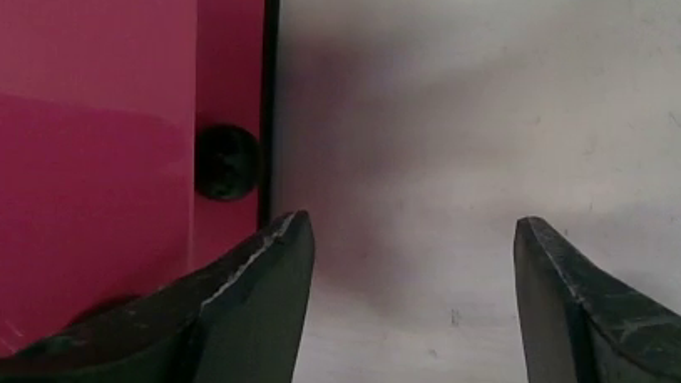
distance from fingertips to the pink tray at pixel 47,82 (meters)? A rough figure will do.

0.08 metres.

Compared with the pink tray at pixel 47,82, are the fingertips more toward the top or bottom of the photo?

Bottom.

